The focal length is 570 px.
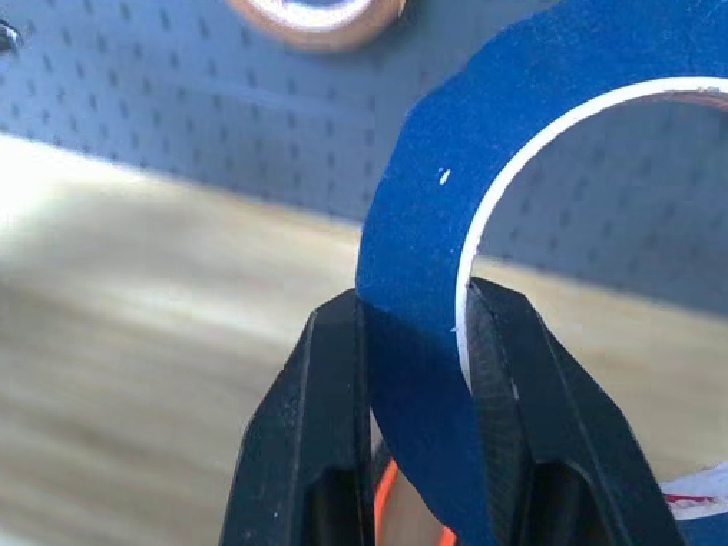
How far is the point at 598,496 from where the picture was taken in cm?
6.0

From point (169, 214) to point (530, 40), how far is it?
1.053 ft

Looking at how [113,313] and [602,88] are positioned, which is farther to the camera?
[113,313]

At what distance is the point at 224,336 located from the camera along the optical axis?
1.105ft

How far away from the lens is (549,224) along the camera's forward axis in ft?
1.122

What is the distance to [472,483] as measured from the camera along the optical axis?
0.097 m

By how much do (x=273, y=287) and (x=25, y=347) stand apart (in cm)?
14.6

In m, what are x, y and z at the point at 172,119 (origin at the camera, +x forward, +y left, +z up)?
(0.394, 0.134, 0.108)

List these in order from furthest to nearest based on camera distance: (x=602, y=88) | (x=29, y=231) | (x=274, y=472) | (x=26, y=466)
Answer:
(x=29, y=231), (x=26, y=466), (x=602, y=88), (x=274, y=472)

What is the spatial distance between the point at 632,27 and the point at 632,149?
219 millimetres

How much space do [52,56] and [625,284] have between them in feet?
1.366

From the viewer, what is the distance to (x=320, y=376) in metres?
0.074

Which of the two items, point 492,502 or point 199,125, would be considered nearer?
point 492,502

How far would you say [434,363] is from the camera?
97 millimetres

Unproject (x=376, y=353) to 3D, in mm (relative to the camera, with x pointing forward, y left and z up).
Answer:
(99, -2, -14)

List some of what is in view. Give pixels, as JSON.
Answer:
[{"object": "blue band", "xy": [412, 271]}]

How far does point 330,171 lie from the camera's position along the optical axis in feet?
1.260

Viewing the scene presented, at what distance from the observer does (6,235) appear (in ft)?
1.228
